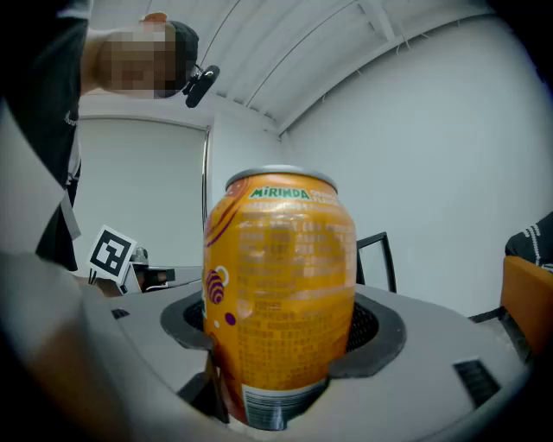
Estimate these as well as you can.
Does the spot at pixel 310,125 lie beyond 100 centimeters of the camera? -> Yep
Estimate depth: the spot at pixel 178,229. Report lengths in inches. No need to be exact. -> About 38 inches
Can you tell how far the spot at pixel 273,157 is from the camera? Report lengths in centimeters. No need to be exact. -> About 170 centimeters
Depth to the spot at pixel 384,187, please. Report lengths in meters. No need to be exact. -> About 0.99 meters
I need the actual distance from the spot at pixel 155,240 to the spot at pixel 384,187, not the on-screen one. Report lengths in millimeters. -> About 2041 millimeters
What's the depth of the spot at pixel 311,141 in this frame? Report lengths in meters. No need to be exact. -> About 1.56 meters
